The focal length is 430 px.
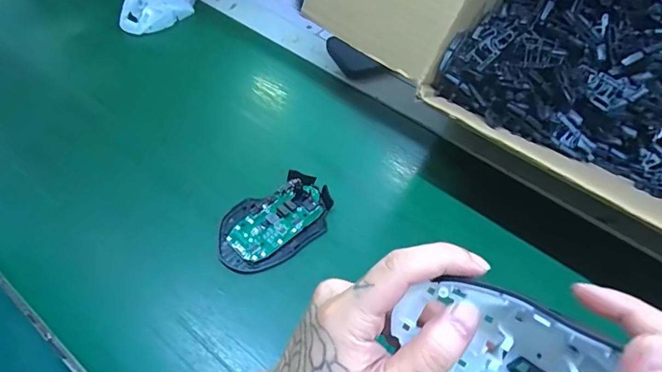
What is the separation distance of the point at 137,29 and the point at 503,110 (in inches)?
18.92

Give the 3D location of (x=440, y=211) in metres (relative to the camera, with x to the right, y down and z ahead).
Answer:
(0.120, 0.028, 0.476)

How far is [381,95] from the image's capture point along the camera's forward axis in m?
0.534

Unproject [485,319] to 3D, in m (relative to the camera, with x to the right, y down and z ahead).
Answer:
(0.082, 0.071, 0.230)

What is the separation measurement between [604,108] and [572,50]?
60mm

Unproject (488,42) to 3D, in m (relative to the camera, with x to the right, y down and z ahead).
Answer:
(0.135, -0.123, 0.372)

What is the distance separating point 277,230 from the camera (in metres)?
0.402

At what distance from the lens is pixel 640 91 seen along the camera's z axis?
1.316 feet

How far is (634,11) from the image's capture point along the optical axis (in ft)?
1.290

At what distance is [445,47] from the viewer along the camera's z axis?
1.184 feet

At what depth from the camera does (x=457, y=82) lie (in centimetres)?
37.4

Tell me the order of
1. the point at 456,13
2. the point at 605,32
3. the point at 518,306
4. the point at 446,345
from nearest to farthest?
the point at 446,345
the point at 518,306
the point at 456,13
the point at 605,32

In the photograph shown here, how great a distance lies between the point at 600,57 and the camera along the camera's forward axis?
0.389 meters

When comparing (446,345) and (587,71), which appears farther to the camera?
(587,71)

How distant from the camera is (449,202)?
0.479 metres

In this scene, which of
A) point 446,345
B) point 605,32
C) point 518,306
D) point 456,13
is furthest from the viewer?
point 605,32

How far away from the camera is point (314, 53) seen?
584 mm

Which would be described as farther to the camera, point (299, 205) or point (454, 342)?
point (299, 205)

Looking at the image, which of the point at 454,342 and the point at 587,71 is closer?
the point at 454,342

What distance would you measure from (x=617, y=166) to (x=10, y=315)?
0.833 m

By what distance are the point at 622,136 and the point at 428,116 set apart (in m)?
0.199

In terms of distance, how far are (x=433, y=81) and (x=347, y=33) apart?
0.099 metres

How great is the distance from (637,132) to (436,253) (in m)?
0.340
